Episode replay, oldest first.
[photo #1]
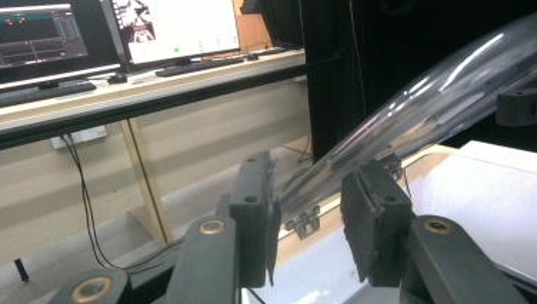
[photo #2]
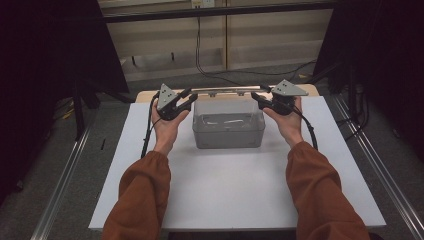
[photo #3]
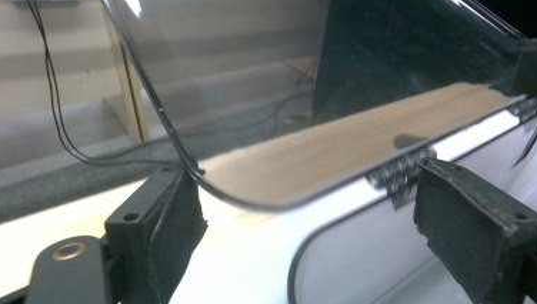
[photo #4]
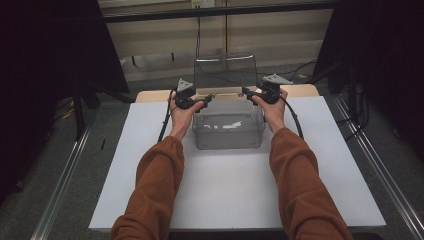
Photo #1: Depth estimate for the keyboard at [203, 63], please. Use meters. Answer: 1.6
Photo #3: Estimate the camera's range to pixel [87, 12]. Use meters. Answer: 1.0
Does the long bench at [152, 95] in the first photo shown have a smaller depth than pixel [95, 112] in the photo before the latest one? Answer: Yes
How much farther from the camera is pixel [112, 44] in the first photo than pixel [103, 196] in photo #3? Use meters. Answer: 1.2
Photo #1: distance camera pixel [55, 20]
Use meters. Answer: 1.3
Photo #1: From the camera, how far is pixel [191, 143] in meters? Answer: 1.4
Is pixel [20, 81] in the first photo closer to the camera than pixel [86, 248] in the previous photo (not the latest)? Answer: No
